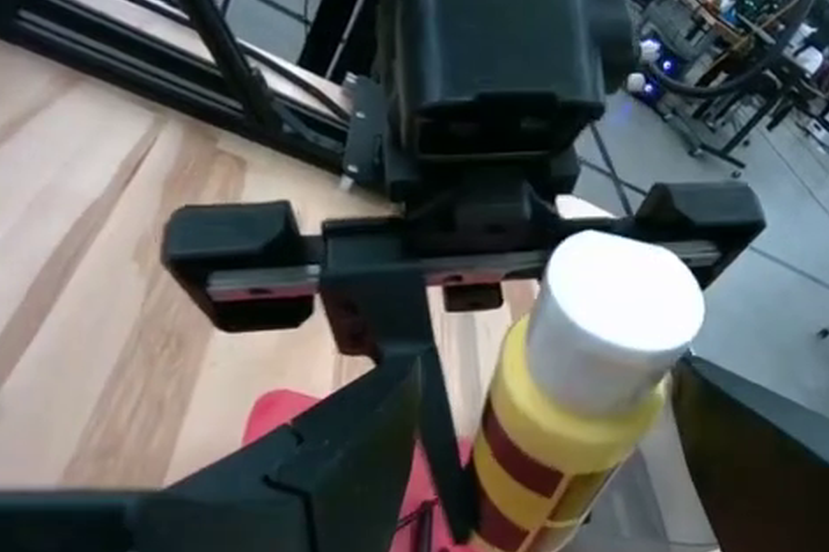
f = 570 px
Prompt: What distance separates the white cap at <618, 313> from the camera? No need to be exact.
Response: 9 centimetres

